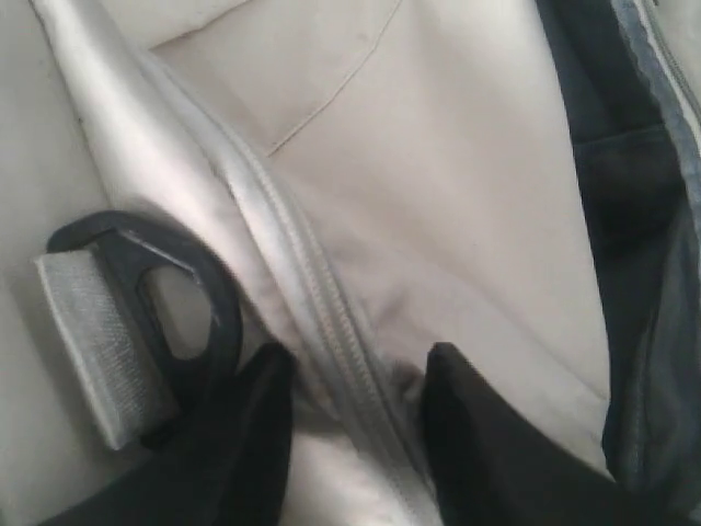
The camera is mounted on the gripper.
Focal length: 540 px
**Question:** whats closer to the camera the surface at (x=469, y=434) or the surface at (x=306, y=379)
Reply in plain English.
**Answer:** The closer one is the surface at (x=469, y=434).

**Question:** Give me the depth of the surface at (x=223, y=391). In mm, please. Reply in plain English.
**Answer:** The camera is 95 mm from the surface at (x=223, y=391).

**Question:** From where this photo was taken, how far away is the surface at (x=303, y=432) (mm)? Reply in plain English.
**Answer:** Looks like 113 mm.

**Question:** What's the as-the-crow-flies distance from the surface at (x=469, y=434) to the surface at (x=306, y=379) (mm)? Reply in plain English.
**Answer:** That's roughly 38 mm.

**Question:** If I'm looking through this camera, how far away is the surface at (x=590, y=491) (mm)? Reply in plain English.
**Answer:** I'd estimate 66 mm.

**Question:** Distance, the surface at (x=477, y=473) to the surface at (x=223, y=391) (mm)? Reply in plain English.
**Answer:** approx 45 mm

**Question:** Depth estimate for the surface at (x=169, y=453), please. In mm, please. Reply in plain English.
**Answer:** The depth is 76 mm.

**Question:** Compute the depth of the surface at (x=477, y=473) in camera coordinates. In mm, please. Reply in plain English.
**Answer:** That's 75 mm.

